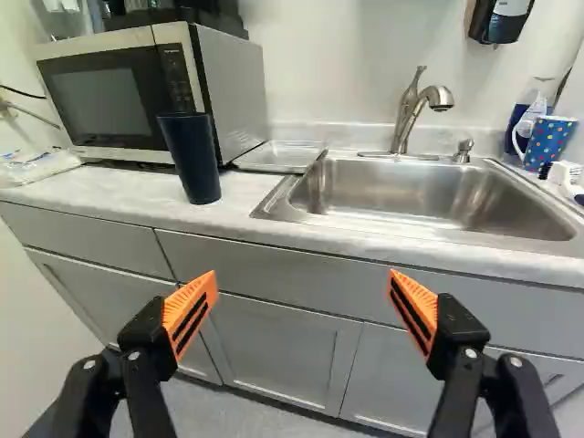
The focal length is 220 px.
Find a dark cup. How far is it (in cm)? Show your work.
Location: (187, 132)
Edges: (182, 113), (200, 203)
Apparent span = sqrt((200 - 182)^2 + (203 - 113)^2) = 92 px
Real span ≈ 17.0 cm
Distance from the camera = focal length * real span / apparent span = 220 * 17.0 / 92 = 40.7 cm
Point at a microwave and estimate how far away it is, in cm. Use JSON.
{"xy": [110, 81], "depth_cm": 51.4}
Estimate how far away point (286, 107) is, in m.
0.845
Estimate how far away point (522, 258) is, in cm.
31.1
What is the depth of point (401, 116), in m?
0.668
